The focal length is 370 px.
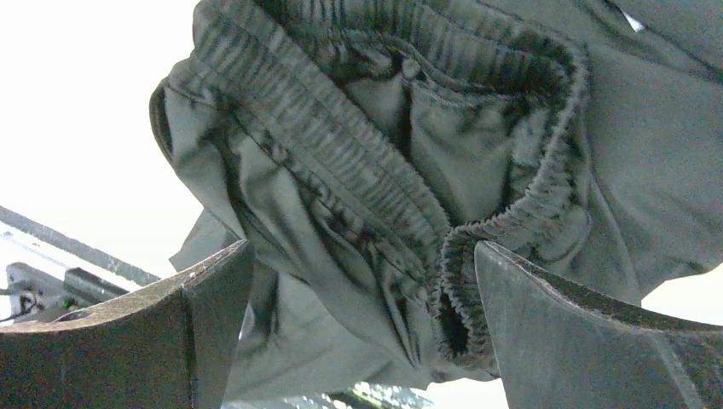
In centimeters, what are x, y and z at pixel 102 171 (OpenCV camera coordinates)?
(-21.0, -3.1, 29.0)

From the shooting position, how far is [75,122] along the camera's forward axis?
11.27 inches

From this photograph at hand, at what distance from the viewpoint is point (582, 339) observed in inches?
2.96

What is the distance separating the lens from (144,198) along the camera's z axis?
0.281m

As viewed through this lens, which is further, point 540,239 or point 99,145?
point 99,145

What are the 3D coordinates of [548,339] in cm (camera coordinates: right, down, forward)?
(4.4, 3.1, 8.9)

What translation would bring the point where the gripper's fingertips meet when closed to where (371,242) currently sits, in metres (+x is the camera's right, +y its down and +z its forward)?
(0.003, 0.000, 0.027)

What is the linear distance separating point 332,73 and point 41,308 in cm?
38.0

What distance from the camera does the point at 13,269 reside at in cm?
35.2

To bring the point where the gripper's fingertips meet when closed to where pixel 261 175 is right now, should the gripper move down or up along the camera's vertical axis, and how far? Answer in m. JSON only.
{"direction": "up", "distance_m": 0.030}

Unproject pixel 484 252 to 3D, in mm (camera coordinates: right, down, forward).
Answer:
(43, 15, 136)

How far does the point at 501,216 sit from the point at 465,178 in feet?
0.096

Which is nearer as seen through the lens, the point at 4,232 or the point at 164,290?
the point at 164,290

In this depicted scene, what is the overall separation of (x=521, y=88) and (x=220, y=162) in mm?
130

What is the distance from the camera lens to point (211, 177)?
0.155m

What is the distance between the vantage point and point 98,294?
1.059ft

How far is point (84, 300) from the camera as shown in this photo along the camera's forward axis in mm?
330

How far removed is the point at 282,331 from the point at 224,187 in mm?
116

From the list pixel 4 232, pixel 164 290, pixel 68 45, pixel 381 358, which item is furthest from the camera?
pixel 4 232

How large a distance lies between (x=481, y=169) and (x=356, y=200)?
5.8 cm

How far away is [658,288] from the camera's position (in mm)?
177

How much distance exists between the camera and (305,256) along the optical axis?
6.64 inches

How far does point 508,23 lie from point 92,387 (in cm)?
16.3

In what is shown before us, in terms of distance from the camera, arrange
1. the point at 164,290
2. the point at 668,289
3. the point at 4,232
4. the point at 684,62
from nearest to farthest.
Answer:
the point at 164,290 < the point at 684,62 < the point at 668,289 < the point at 4,232

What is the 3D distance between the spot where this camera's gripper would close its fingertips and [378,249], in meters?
0.028

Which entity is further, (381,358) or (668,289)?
(381,358)

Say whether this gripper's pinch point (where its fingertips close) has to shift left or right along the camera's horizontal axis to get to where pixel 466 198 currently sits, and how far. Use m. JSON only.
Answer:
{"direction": "right", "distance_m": 0.046}
